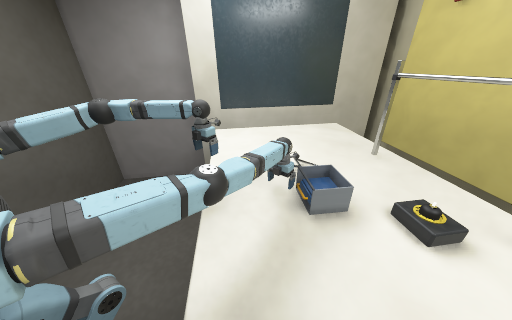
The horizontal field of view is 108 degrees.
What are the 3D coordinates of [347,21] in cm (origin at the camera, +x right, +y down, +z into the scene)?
(89.5, -135.5, 184.3)

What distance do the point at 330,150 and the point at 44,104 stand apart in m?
2.30

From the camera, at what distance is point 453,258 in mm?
568

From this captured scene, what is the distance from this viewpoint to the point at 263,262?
0.56 m

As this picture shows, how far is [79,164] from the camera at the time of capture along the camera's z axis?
1.86 meters

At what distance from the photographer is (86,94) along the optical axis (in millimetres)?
2018

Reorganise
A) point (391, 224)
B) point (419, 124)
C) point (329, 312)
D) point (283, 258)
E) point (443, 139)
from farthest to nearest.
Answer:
point (419, 124) > point (443, 139) > point (391, 224) > point (283, 258) > point (329, 312)

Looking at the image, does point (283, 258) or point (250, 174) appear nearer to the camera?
point (250, 174)

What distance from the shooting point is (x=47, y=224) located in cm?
26.6

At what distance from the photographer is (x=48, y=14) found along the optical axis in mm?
1647

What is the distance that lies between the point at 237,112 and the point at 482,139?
1994mm

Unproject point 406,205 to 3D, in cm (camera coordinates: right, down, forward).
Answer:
(55.4, 16.7, 69.3)

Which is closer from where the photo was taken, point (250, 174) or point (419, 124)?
point (250, 174)

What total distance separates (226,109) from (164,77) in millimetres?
802

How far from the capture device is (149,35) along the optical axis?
193.0cm

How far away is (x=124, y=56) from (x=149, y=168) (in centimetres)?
134.4

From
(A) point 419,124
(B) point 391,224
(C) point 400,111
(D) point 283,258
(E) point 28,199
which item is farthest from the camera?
(C) point 400,111

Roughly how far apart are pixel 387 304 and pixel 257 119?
190.3cm

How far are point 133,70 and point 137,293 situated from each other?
6.877 feet

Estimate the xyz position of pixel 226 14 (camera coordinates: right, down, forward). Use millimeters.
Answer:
(-264, -1301, 1684)

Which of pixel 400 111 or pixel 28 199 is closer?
pixel 28 199

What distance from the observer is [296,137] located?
4.997ft

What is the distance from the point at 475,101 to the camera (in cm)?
135.3
